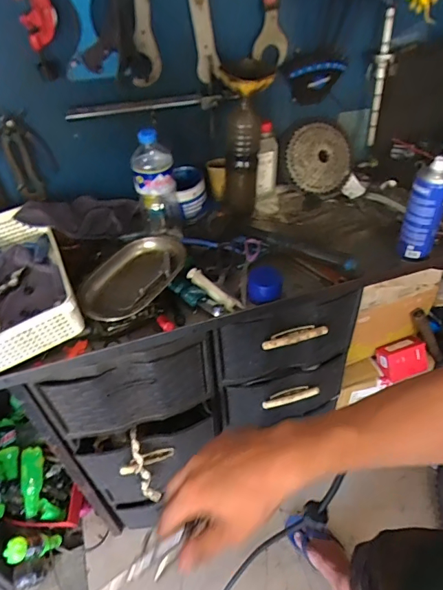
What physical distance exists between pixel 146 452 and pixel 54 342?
352mm

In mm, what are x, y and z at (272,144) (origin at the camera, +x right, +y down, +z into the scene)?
(116, -345, 960)

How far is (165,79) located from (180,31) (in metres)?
0.10

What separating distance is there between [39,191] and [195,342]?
480 mm

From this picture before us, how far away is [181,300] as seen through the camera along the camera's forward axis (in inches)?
30.82

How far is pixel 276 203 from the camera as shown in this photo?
1043 mm

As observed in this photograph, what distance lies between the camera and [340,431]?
0.37 meters

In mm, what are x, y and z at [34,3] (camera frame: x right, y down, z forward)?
(-306, -476, 682)

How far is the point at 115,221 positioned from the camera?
0.91 meters

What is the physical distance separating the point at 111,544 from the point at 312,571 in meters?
0.59

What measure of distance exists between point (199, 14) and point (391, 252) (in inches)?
23.41

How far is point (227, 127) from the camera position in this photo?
881mm

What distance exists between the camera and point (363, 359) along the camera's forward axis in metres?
1.16

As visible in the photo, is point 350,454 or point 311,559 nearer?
point 350,454

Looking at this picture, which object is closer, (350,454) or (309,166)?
(350,454)

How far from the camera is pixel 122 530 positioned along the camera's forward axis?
1274 mm

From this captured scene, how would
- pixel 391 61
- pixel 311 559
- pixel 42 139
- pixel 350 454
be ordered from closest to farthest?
1. pixel 350 454
2. pixel 42 139
3. pixel 391 61
4. pixel 311 559

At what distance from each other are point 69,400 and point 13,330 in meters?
0.20

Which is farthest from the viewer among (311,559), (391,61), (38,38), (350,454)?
(311,559)

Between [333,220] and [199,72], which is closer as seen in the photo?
[199,72]

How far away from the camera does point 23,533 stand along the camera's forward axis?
116.2 centimetres

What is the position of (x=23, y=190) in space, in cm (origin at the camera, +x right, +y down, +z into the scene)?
(-42.0, -22.1, 88.7)

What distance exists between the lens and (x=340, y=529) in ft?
3.85
